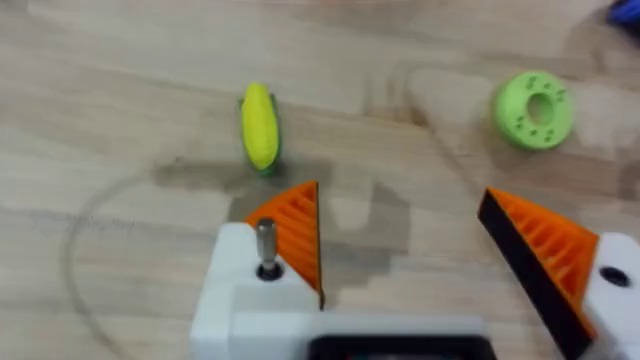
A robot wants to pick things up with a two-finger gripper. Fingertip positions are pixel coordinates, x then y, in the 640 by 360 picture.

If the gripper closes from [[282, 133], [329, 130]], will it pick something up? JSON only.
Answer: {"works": false, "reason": "misses"}

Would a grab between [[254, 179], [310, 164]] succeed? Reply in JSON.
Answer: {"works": false, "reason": "slips"}

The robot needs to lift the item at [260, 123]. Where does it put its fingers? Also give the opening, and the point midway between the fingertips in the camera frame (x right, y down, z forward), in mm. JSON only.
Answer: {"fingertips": [[229, 138], [286, 121]], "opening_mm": 58, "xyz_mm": [-58, -53, 357]}

